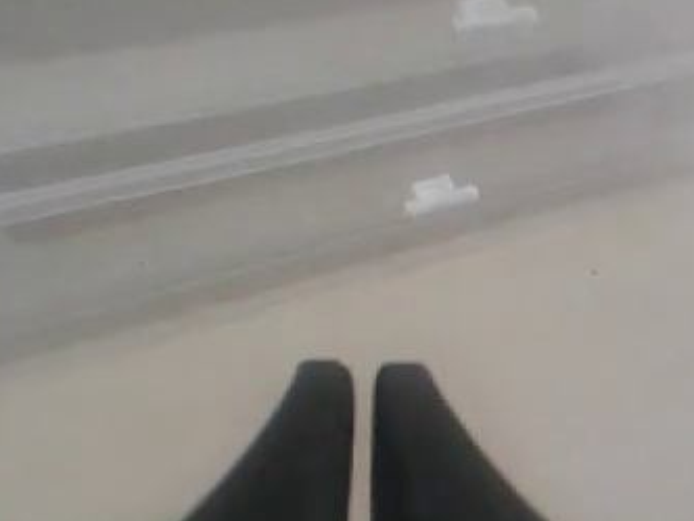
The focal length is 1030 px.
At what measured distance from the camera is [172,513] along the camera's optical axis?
0.299 m

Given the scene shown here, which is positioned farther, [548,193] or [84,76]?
[548,193]

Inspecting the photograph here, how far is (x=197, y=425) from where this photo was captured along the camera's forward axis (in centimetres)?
31.9

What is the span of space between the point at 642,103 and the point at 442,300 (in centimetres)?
10.6

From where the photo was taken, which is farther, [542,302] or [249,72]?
[542,302]

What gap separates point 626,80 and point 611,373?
10.2 cm

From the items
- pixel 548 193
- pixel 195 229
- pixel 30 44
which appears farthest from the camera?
pixel 548 193

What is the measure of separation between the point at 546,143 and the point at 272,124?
116 millimetres

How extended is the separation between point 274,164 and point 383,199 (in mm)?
56

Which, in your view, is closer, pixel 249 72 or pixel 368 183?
pixel 249 72

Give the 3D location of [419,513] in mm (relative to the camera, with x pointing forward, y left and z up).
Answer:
(81, -6, -20)

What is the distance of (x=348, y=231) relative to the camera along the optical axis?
0.360 meters

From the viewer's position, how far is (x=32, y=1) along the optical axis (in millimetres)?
236

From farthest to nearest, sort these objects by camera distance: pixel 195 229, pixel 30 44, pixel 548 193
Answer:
pixel 548 193 > pixel 195 229 > pixel 30 44

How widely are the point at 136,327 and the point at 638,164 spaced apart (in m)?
0.211

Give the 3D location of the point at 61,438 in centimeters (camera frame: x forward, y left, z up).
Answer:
(31.1, 8.4, -5.2)

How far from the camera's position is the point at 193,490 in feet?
0.999

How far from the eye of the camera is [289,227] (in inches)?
13.57

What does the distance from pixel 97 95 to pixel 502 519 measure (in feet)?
0.693

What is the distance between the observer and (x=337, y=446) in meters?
0.095

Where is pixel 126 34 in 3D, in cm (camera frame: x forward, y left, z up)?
(25.6, 5.5, 5.6)

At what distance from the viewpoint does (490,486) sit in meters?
0.086

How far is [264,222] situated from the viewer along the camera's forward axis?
0.337 m
